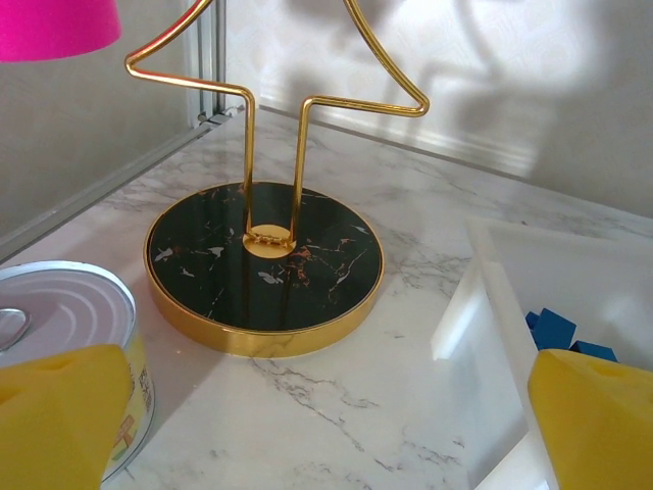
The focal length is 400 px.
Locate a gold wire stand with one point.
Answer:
(299, 158)

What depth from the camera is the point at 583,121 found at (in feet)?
1.34

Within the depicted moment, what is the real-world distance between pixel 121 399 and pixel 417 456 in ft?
0.49

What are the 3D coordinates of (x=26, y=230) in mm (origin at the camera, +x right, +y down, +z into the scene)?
(-233, -10, 308)

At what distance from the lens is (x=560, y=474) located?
8.4 centimetres

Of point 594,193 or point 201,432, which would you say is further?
point 594,193

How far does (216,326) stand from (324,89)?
1.183 feet

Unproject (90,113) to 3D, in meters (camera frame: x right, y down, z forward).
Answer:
(-0.219, -0.121, 0.369)

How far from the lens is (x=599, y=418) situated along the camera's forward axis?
2.81 inches

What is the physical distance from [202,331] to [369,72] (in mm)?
358

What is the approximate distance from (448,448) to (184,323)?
0.15 metres

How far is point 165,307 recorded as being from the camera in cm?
22.1

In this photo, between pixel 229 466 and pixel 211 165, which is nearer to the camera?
pixel 229 466

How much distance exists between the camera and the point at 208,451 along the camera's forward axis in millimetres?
177

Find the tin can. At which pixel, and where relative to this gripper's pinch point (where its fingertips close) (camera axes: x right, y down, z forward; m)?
(61,317), offset (-0.100, -0.002, 0.054)

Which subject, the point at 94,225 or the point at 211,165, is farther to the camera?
the point at 211,165

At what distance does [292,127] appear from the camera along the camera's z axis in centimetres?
46.9

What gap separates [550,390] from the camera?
86 mm

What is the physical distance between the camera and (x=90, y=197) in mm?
373
